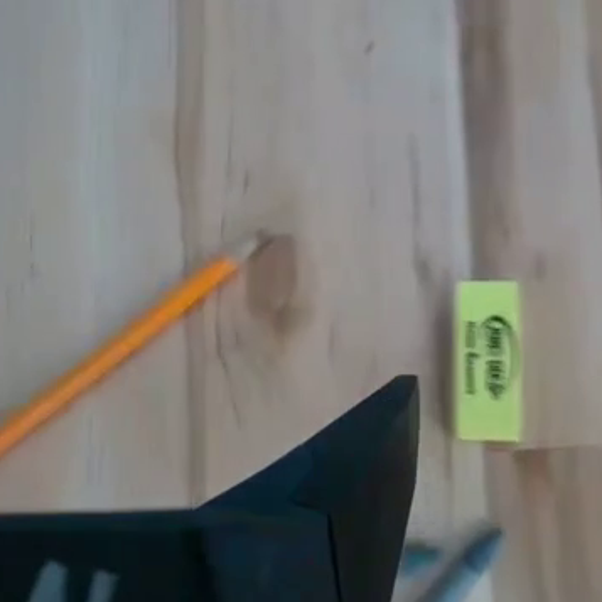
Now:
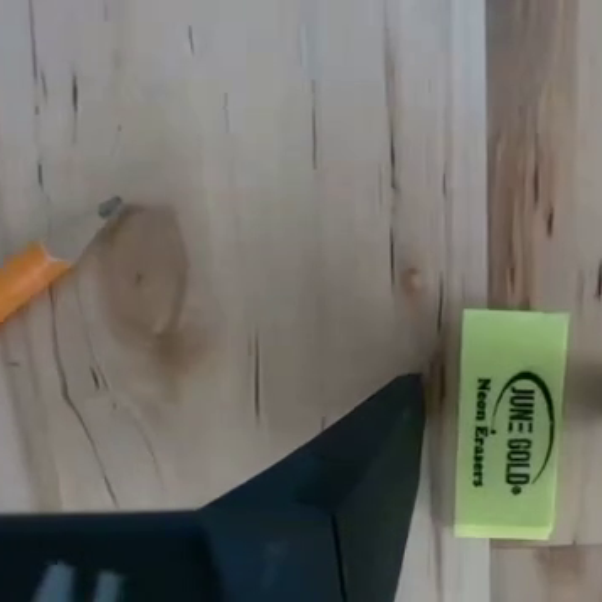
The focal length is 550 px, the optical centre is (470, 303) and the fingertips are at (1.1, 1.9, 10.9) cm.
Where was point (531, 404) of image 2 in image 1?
[500, 337]
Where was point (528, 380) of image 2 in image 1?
[497, 321]
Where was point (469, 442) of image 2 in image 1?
[463, 364]
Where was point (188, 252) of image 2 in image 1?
[299, 260]
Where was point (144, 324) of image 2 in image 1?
[269, 305]
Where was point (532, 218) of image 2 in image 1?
[495, 232]
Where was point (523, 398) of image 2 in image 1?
[495, 333]
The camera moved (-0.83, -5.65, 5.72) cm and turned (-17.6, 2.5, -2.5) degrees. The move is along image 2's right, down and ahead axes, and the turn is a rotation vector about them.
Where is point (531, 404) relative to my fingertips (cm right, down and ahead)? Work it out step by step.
Same point in image 1: (500, 337)
Lens distortion: small
With the camera's turn undone = (500, 337) rotated by (17.6, -2.5, 2.5) degrees = (479, 166)
Parallax in y = 166 - 404 = -238 px
Pixels from centre = 166 - 303 = -137 px
Depth = (focal length * move down - pixels from centre * move ahead) / parallax = (550 * (-5.65) - (-137) * 5.72) / (-238) = (-3107.5 - (-783.64)) / (-238) = -2323.86 / (-238) = 9.8 cm
Right of the camera = (x - centre x) * depth / focal length = (531 - 470) * 9.8 / 550 = 1.1 cm
Down from the camera = (y - centre y) * depth / focal length = (404 - 303) * 9.8 / 550 = 1.8 cm
Offset = (right, down, depth) - fingertips = (1.1, 1.8, 9.8) - (1.1, 1.9, 10.9) = (0.0, -0.1, -1.1) cm
Is that point where the fingertips would close? yes
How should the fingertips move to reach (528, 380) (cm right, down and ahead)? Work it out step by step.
Same point in image 1: (497, 321)
Lens distortion: small
With the camera's turn undone = (497, 321) rotated by (17.6, -2.5, 2.5) degrees = (476, 149)
Parallax in y = 149 - 380 = -231 px
Pixels from centre = 149 - 303 = -154 px
Depth = (focal length * move down - pixels from centre * move ahead) / parallax = (550 * (-5.65) - (-154) * 5.72) / (-231) = (-3107.5 - (-880.88)) / (-231) = -2226.62 / (-231) = 9.6 cm
Right of the camera = (x - centre x) * depth / focal length = (528 - 470) * 9.6 / 550 = 1.0 cm
Down from the camera = (y - centre y) * depth / focal length = (380 - 303) * 9.6 / 550 = 1.3 cm
Offset = (right, down, depth) - fingertips = (1.0, 1.3, 9.6) - (1.1, 1.9, 10.9) = (-0.1, -0.6, -1.3) cm
Is that point where the fingertips would close? yes
